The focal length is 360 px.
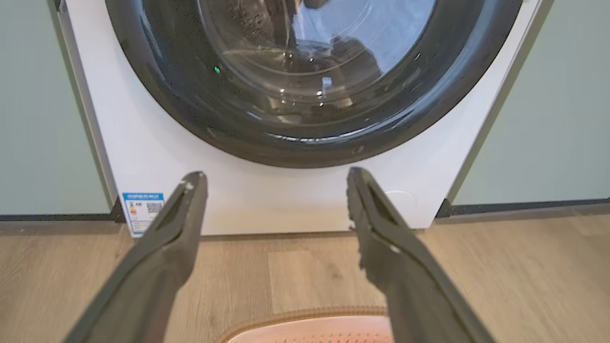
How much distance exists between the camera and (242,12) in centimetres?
43.4

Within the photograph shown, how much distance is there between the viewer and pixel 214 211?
0.65 meters

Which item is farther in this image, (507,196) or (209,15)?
(507,196)

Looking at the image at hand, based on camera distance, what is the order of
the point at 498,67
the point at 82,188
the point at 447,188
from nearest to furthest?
the point at 498,67 → the point at 82,188 → the point at 447,188

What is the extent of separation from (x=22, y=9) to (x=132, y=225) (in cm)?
40.0

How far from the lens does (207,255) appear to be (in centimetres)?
69.9

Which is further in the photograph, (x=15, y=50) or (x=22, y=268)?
(x=22, y=268)

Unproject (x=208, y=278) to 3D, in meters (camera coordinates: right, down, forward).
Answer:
(-0.177, 0.195, 0.664)

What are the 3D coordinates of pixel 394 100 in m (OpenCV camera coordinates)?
(0.128, -0.101, 0.506)

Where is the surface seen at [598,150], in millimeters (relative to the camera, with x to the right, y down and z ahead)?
(600, -43, 735)

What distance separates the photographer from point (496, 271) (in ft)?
2.51

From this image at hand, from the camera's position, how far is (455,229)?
838mm

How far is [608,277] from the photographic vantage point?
78.6cm

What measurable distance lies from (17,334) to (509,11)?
85.6 centimetres

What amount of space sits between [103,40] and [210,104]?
0.497 feet

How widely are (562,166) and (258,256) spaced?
645mm

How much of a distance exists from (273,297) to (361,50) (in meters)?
0.45

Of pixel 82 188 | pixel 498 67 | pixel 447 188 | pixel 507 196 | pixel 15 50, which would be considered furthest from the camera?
pixel 507 196

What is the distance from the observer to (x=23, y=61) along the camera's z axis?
16.52 inches

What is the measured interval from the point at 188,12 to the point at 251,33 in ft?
0.28

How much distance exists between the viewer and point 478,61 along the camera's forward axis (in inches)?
18.49

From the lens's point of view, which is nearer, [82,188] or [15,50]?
[15,50]

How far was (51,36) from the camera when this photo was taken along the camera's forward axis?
404mm
